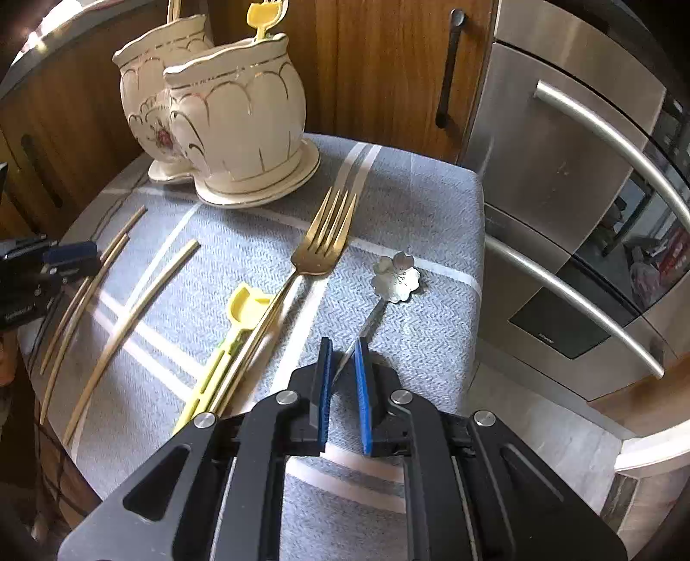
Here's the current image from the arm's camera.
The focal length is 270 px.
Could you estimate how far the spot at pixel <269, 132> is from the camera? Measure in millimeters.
131 millimeters

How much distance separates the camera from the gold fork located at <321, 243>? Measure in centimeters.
16.3 centimeters

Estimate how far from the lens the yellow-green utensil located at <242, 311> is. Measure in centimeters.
13.6 centimeters

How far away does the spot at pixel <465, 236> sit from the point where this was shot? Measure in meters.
0.168 meters

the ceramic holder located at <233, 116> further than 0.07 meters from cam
yep

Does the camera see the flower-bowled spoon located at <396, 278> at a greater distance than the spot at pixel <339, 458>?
yep

